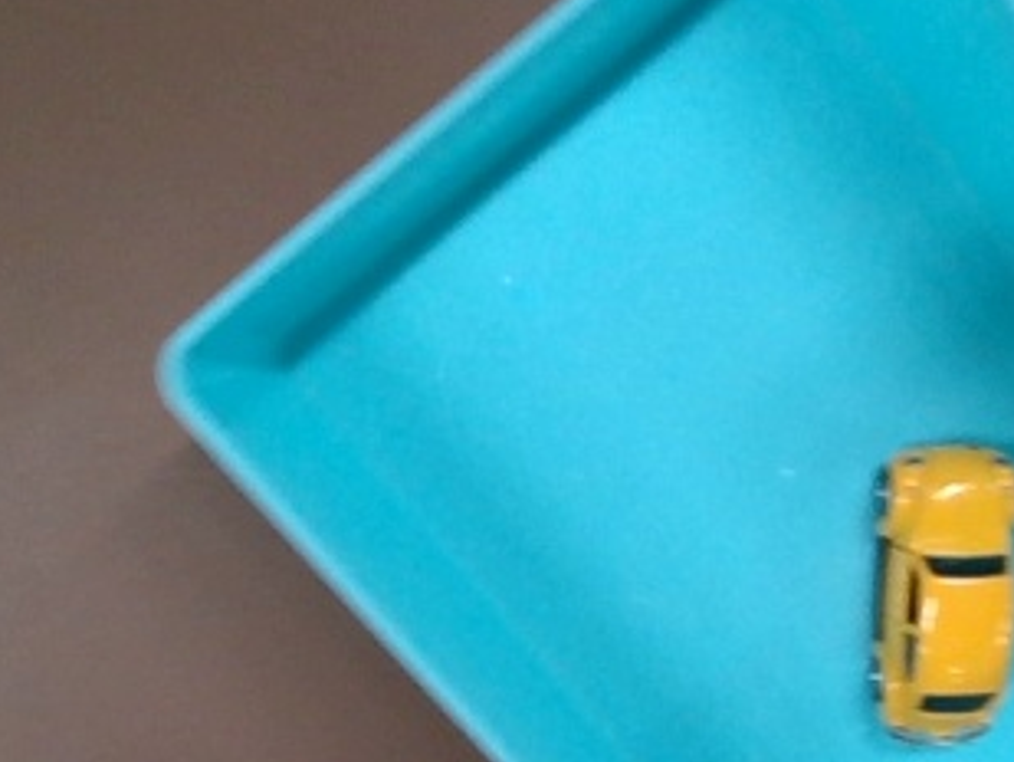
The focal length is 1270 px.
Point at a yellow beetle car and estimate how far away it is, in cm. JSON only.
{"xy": [950, 497], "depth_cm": 44.1}
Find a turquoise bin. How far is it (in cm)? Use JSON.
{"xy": [789, 211], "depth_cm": 44.0}
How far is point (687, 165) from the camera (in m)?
0.433
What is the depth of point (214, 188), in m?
0.423
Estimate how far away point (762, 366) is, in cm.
45.1
